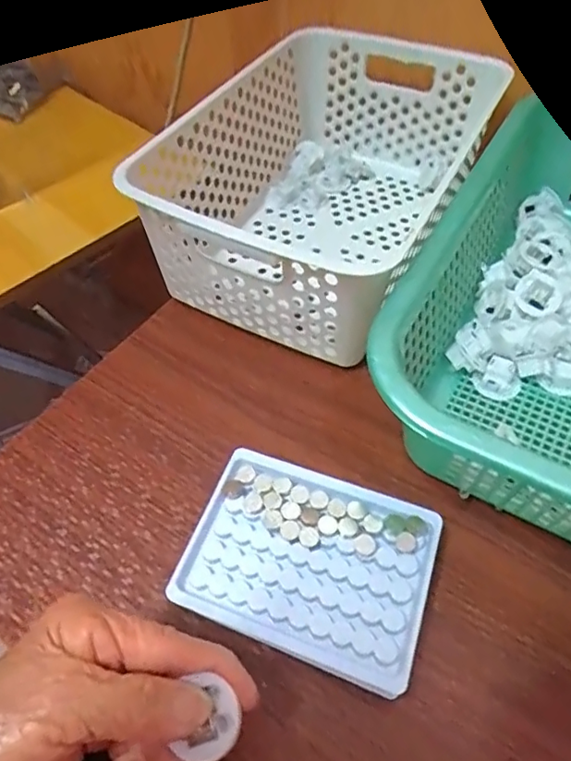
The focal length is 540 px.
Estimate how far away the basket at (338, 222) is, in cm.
45.8
